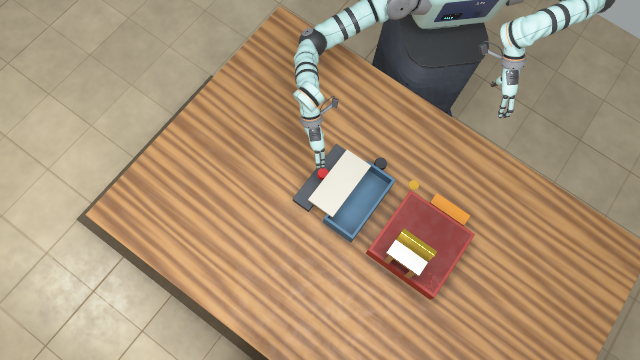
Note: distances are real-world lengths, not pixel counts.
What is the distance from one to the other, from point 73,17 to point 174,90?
738 mm

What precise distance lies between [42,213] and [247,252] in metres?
1.349

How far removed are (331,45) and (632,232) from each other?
1.945m

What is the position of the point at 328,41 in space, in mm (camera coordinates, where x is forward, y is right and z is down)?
(1678, 27, -446)

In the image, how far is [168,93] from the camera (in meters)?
2.765

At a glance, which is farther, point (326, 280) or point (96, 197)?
point (96, 197)

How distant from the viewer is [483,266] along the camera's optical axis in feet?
5.808

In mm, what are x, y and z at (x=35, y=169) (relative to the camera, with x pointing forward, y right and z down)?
(2592, -1416, -52)

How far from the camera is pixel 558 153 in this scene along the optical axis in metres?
2.763

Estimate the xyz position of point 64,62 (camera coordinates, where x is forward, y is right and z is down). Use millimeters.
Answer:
(2794, -1370, -630)

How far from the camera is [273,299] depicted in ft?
5.578

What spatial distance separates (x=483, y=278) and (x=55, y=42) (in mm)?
2505

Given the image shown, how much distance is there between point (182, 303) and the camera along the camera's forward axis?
2.403 meters

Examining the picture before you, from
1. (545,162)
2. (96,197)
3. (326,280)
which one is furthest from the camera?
(545,162)

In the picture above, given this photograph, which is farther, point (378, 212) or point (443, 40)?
point (443, 40)

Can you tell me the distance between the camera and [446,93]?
84.95 inches

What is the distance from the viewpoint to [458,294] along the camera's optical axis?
1.735 metres

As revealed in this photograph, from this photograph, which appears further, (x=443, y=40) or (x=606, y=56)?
(x=606, y=56)

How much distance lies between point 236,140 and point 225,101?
16.3 centimetres

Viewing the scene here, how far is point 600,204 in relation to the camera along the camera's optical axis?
2680 mm

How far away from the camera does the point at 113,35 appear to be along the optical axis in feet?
9.393

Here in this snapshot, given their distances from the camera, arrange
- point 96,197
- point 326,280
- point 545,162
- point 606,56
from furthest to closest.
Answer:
point 606,56, point 545,162, point 96,197, point 326,280

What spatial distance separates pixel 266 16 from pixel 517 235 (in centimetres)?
188.0
